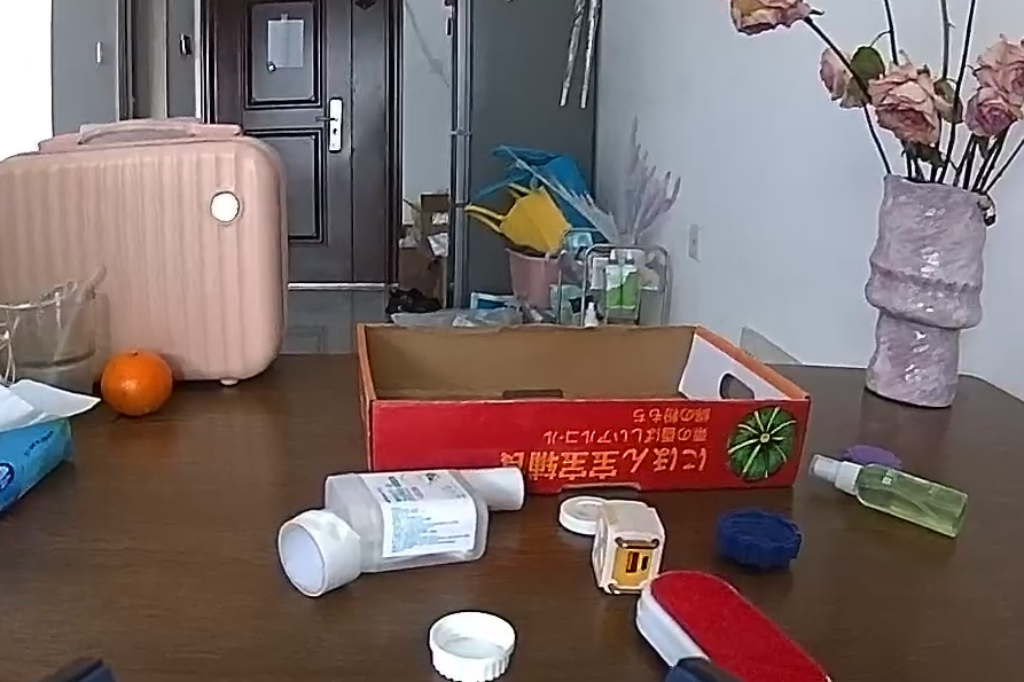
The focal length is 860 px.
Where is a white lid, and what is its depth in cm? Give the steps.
Pixel: (471, 645)
Edge pixels: (430, 648), (514, 648)
Size in pixels = 514 - 430 = 84 px
Physical size: about 4.1 cm
Distance = focal length * physical size / size in pixels = 860 * 4.1 / 84 = 42.0 cm
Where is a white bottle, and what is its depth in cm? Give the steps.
Pixel: (376, 522)
Edge pixels: (391, 472), (413, 567)
Size in pixels = sqrt((413 - 391)^2 + (567 - 472)^2) = 98 px
Physical size: about 6.0 cm
Distance = focal length * physical size / size in pixels = 860 * 6.0 / 98 = 52.7 cm
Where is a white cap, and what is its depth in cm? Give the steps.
Pixel: (319, 548)
Edge pixels: (303, 513), (336, 587)
Size in pixels = sqrt((336 - 303)^2 + (587 - 513)^2) = 81 px
Physical size: about 4.4 cm
Distance = focal length * physical size / size in pixels = 860 * 4.4 / 81 = 46.7 cm
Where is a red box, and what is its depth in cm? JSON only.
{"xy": [586, 408], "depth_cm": 57.2}
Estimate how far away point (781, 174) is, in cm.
159.7
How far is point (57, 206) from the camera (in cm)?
74.2
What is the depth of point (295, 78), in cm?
470.1
